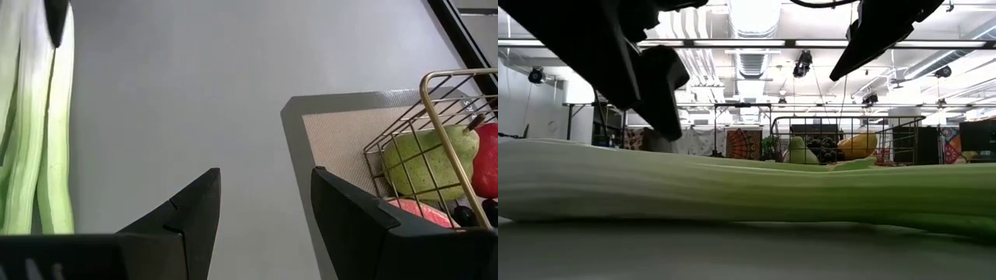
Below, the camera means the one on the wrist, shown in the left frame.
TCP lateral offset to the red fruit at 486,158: right by 22.7 cm
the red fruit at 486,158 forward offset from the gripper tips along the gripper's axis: 13.2 cm
